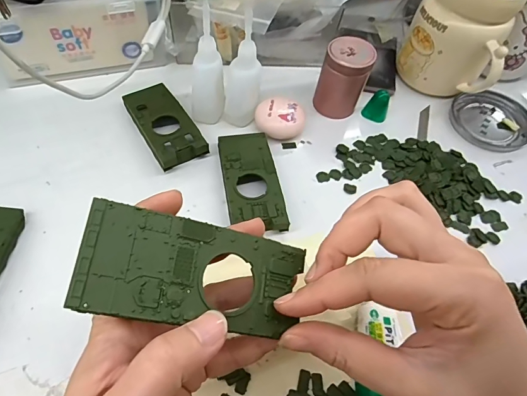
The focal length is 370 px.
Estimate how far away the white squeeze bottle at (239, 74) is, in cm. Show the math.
Endpoints: (248, 5), (239, 127)
Actual size ≈ 11.0 cm
Size in the image = √((248 − 239)² + (127 − 5)²) = 122 px
Distance = focal length × actual size / size in the image = 370 × 11.0 / 122 = 33.4 cm
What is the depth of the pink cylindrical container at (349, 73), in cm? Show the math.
Endpoints: (359, 37), (324, 116)
Actual size ≈ 8.4 cm
Size in the image = √((359 − 324)² + (116 − 37)²) = 86 px
Distance = focal length × actual size / size in the image = 370 × 8.4 / 86 = 36.1 cm
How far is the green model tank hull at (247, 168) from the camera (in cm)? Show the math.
Endpoints: (252, 133), (268, 230)
Actual size ≈ 8.7 cm
Size in the image = √((268 − 252)² + (230 − 133)²) = 98 px
Distance = focal length × actual size / size in the image = 370 × 8.7 / 98 = 32.8 cm
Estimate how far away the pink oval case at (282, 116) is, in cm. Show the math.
Endpoints: (254, 118), (305, 118)
Actual size ≈ 5.0 cm
Size in the image = 305 − 254 = 51 px
Distance = focal length × actual size / size in the image = 370 × 5.0 / 51 = 36.3 cm
